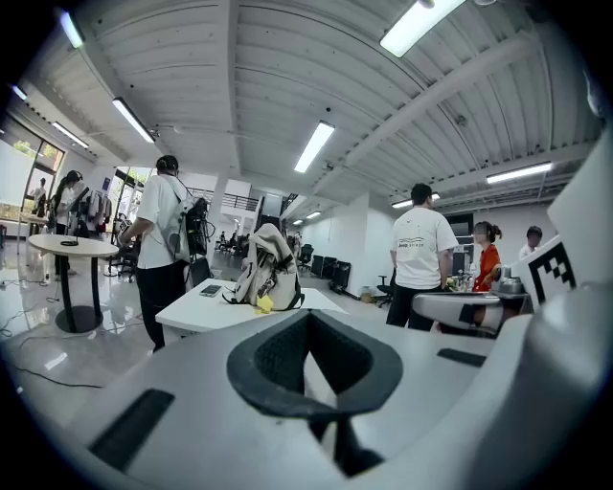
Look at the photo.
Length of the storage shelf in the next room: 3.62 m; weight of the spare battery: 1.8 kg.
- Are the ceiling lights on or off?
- On
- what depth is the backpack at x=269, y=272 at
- 0.633 metres
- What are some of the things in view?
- People, tables, a bag, chairs, ceiling lights, a gripper
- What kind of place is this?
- A large indoor workspace or lab
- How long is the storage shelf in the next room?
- The storage shelf in the next room is 3.62 m long.
